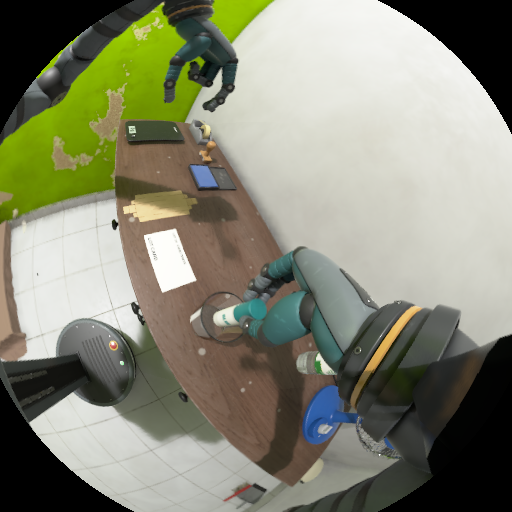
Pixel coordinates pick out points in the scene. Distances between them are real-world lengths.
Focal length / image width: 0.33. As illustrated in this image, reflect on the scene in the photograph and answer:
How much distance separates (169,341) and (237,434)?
24.7cm

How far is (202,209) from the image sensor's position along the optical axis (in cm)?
42.2

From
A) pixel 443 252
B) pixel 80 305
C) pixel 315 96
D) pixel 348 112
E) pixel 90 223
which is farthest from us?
pixel 90 223

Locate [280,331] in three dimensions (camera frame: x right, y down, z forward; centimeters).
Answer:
(1.6, 4.8, 10.0)

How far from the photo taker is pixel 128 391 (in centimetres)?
44.6

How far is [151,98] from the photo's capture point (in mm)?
515

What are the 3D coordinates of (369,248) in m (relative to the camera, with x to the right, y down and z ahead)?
(0.277, -0.018, 0.354)

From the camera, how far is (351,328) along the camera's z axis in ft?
0.207

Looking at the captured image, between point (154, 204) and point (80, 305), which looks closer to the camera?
point (154, 204)

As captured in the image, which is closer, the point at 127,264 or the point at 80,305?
the point at 127,264

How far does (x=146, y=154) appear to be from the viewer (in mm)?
382

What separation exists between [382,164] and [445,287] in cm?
32.9

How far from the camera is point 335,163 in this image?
0.355 m

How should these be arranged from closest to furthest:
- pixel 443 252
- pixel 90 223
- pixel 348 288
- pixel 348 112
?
pixel 348 288 < pixel 443 252 < pixel 348 112 < pixel 90 223

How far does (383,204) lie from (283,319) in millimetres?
378

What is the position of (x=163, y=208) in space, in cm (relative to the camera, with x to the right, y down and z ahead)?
(-22.0, -11.3, 35.4)

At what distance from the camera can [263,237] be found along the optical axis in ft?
1.674

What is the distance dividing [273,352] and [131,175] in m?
0.573

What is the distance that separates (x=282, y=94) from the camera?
0.370 m

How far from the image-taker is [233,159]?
0.595 metres

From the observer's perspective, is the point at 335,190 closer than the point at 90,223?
Yes

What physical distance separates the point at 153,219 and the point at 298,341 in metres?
0.472

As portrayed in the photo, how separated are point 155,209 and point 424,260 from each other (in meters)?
0.637
